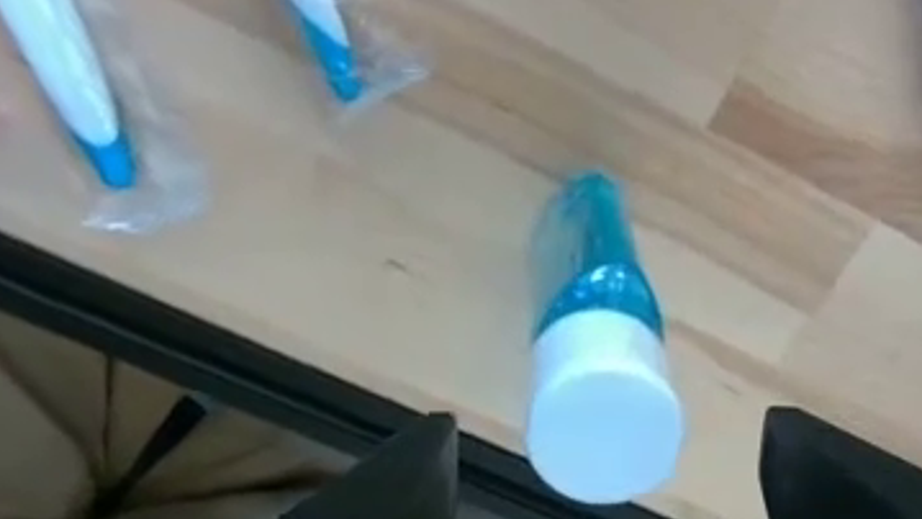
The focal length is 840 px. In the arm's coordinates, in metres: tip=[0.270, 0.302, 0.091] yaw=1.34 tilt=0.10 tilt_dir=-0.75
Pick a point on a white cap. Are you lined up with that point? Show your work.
White cap: at (607, 412)
Going straight down, the gripper lands at: (627, 439)
Offset right in the picture ≈ -0.003 m
Offset up in the picture ≈ 0.004 m
Picture right, in the arm's axes = (cos(yaw), sin(yaw)) = (cos(1.34), sin(1.34)) = (0.229, 0.973)
Picture up, in the arm's axes = (-sin(yaw), cos(yaw)) = (-0.973, 0.229)
Move = offset right * picture right + offset up * picture up = -0.003 * (0.229, 0.973) + 0.004 * (-0.973, 0.229) = (-0.005, -0.002) m
New position = tip + move = (0.270, 0.302) + (-0.005, -0.002) = (0.265, 0.300) m
Length of the move = sqrt((-0.005)^2 + (-0.002)^2) = 0.005 m
Lined up (within 0.02 m)? 0.005 < 0.02, so yes
